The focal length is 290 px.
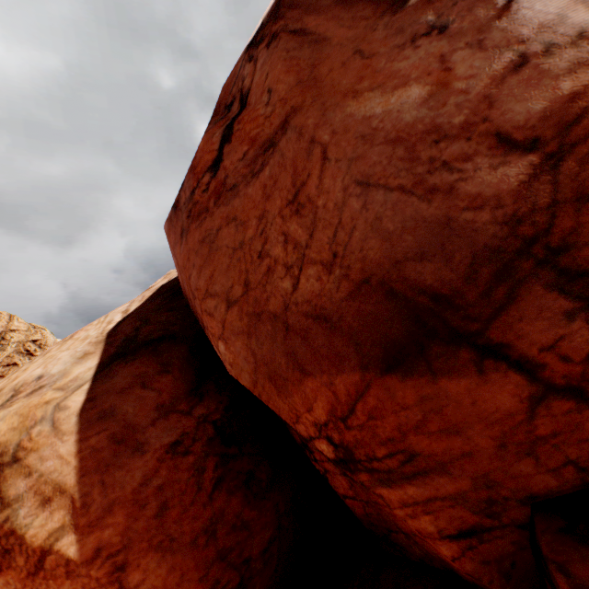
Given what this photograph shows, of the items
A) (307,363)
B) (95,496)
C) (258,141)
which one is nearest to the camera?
(307,363)

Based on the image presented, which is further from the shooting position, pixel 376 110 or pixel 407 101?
pixel 376 110

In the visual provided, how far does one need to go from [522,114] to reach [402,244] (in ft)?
5.91

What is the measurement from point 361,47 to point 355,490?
8698mm

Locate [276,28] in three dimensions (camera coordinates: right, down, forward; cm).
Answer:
(-36, -526, 584)

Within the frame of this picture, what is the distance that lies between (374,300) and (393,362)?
0.87 m

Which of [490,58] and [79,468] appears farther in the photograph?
[79,468]

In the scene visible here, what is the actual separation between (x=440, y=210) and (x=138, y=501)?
7813 millimetres

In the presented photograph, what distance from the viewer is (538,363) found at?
130 inches

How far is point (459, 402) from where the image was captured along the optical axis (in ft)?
12.3

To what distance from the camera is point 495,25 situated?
3576mm

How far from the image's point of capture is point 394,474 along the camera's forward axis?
442cm

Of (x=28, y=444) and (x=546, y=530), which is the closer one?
(x=546, y=530)

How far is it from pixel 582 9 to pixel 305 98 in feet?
11.6

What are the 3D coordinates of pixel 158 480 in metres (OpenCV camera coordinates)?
(-2.92, 4.01, 6.33)

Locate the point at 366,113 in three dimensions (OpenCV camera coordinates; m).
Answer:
(1.05, -2.63, 4.28)

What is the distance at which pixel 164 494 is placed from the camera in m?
6.28

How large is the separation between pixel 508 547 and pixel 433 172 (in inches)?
218

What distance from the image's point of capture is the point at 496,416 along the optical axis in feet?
12.1

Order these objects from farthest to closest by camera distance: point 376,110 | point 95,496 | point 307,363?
point 95,496 → point 307,363 → point 376,110

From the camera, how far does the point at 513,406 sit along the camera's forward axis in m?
3.56

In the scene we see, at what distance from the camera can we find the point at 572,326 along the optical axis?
3.08m

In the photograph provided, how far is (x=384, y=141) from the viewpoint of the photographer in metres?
4.00
